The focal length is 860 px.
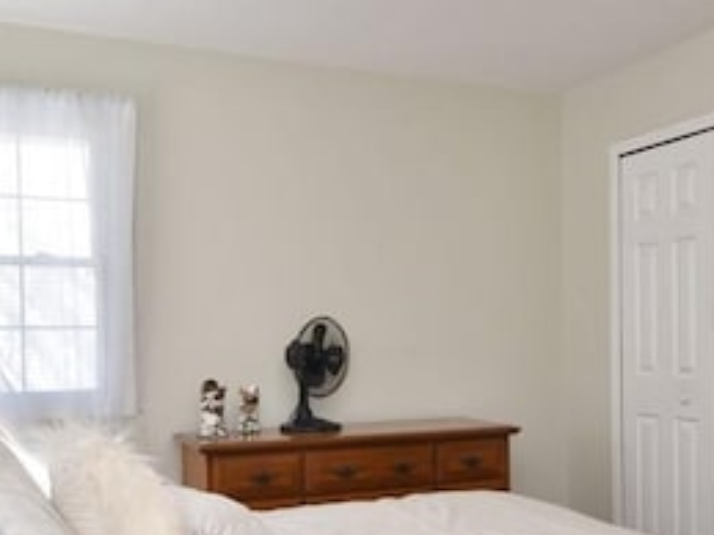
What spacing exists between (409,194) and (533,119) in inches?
33.6

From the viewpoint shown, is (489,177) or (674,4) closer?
(674,4)

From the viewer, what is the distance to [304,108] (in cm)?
422

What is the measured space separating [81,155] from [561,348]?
8.52 feet

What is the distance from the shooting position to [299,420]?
3854mm

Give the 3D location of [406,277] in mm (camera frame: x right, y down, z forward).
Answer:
(255, 60, 4349)

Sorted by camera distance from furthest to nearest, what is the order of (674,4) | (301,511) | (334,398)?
(334,398) > (674,4) > (301,511)

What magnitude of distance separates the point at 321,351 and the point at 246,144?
1008mm

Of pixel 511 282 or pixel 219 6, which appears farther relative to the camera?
pixel 511 282

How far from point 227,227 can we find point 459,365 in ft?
4.47

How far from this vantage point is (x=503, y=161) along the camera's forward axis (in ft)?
15.1

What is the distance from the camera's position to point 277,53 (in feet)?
13.4

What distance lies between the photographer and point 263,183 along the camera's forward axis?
411cm

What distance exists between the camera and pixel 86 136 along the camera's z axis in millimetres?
3725

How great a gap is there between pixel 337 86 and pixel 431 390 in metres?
1.55

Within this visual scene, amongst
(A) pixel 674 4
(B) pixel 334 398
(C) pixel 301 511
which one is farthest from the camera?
(B) pixel 334 398

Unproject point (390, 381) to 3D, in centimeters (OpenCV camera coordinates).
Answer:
(17, 57, 424)

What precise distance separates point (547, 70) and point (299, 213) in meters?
1.40

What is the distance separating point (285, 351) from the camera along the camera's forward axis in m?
4.03

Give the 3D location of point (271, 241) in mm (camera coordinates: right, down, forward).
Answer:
(-391, -108, 4086)

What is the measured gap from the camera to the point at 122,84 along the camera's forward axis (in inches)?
153

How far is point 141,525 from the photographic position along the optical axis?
1.59m
